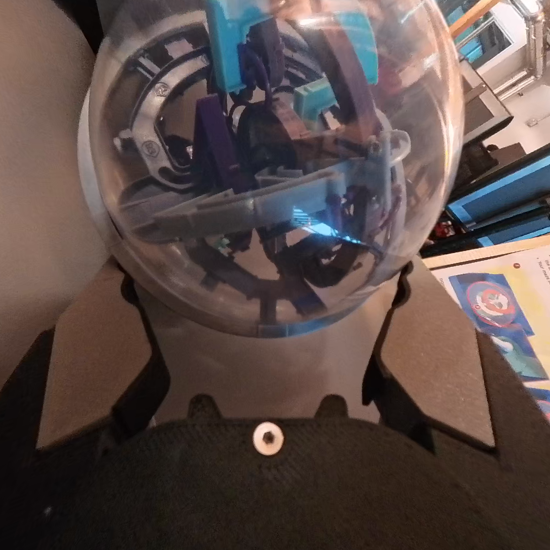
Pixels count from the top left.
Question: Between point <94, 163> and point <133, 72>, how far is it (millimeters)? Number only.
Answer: 31

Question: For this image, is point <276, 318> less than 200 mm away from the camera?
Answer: yes

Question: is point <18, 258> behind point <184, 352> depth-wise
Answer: no

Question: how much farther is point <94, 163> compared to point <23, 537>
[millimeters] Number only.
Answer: 41

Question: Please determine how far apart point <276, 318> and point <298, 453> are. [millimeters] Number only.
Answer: 50

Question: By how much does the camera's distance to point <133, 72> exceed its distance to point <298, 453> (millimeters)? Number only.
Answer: 26

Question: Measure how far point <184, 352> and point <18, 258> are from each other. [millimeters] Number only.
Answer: 96

